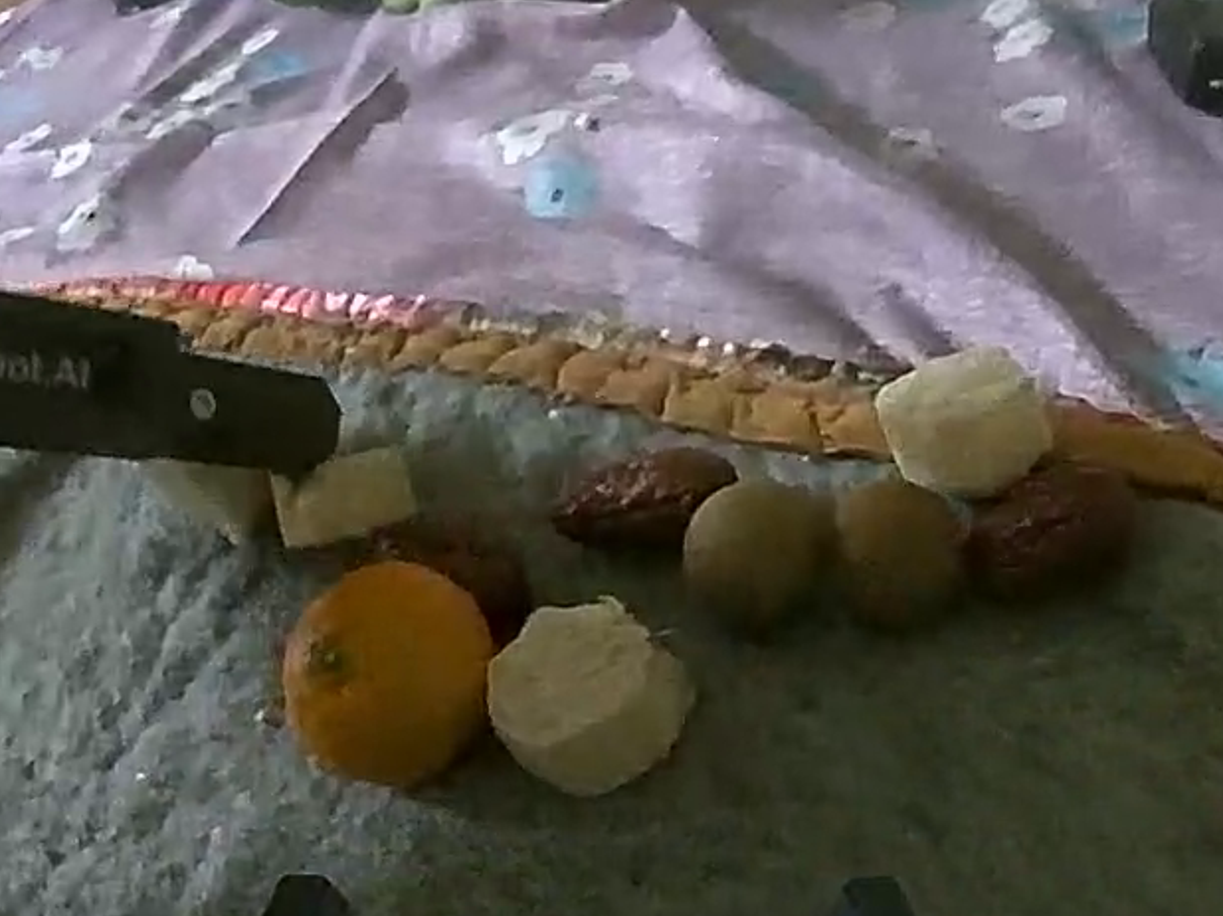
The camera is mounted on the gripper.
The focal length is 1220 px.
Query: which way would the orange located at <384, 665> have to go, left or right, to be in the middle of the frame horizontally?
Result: Right
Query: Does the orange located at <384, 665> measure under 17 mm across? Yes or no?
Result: No
